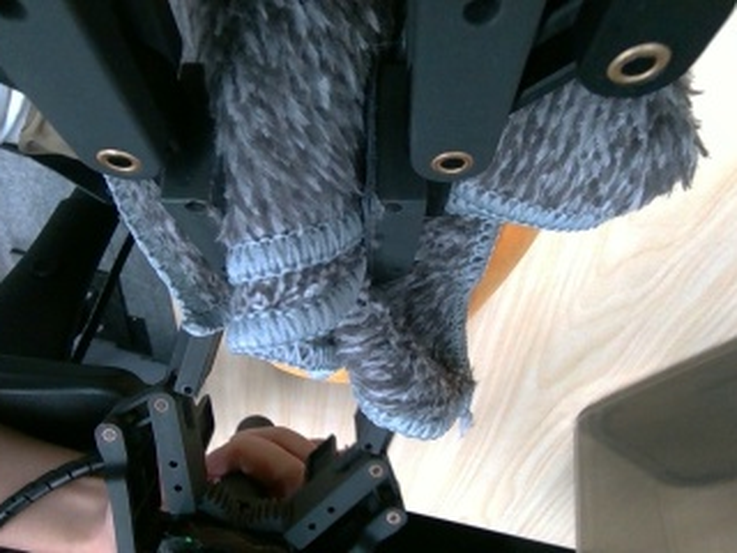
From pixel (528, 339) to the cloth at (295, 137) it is 0.235 meters.
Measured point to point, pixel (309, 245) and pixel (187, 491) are 0.141 meters apart.
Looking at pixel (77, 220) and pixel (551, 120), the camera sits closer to pixel (551, 120).
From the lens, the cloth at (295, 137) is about 0.075 meters away.
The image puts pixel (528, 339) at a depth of 0.280 meters.
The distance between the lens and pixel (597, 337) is 0.270 meters.
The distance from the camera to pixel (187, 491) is 0.179 meters.
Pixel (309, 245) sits 0.080 meters from the camera.
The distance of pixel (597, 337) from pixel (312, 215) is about 0.237 meters.
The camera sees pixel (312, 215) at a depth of 0.079 meters.
